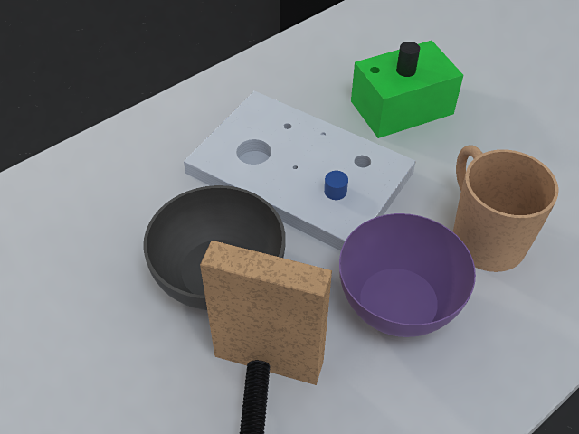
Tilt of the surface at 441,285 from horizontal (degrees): 56
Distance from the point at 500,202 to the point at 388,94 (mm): 164
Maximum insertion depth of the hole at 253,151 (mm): 18
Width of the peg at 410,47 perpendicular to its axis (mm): 22
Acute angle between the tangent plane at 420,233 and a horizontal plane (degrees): 74
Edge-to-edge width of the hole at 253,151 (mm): 37
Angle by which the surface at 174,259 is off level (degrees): 41
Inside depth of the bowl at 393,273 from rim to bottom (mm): 55
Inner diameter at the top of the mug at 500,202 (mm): 76
